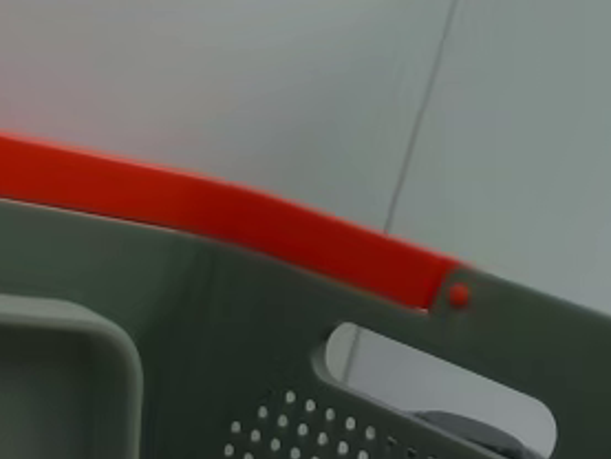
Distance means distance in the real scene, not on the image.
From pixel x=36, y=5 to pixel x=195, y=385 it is 16.3 cm.
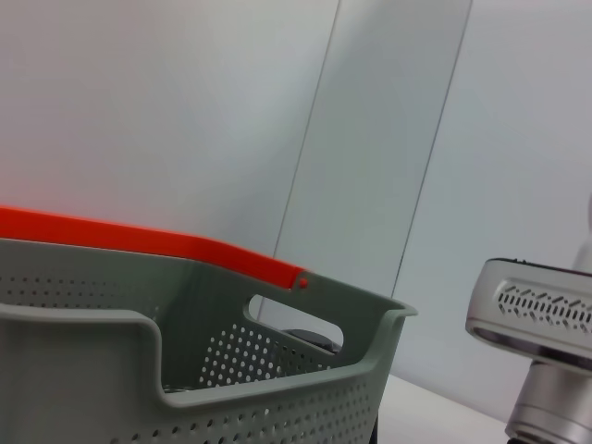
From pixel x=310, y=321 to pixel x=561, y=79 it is 53.6 cm.
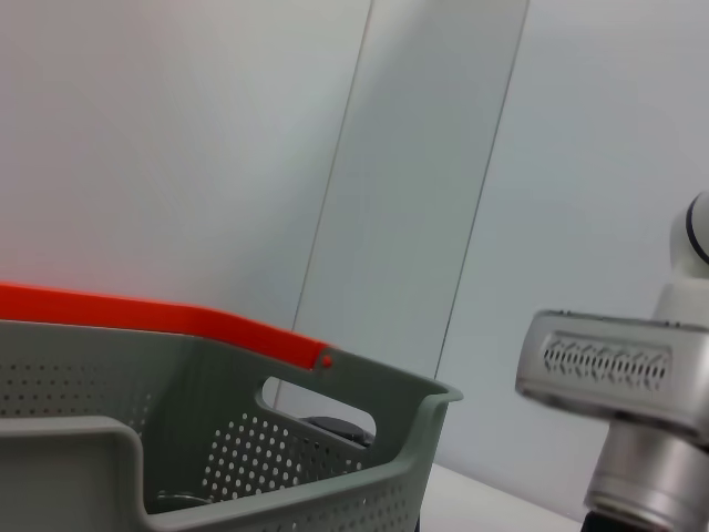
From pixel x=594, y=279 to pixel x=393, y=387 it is 53.3 cm.
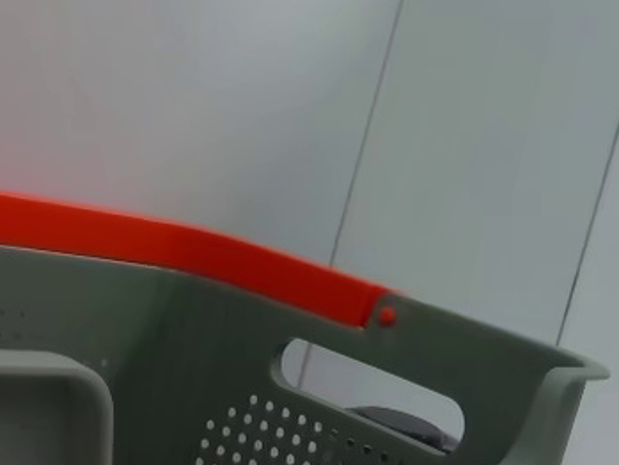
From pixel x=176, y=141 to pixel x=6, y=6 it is 12.4 cm.
